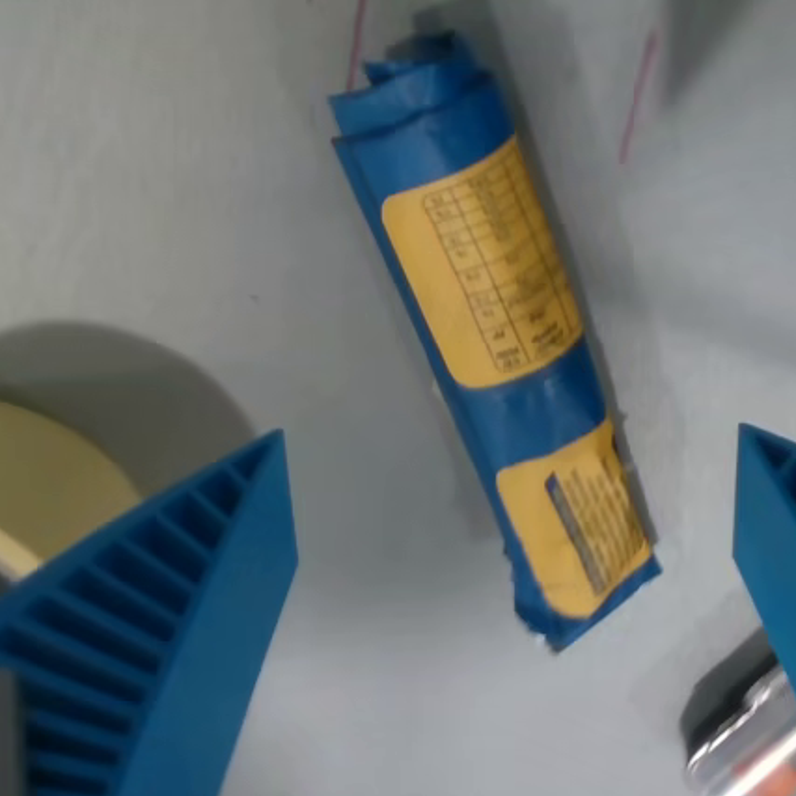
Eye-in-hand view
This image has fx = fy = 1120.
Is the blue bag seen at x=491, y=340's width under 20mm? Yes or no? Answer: No.
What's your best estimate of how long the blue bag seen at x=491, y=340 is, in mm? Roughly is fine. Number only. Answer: 147
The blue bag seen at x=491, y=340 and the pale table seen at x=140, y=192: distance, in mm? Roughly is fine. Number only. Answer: 91
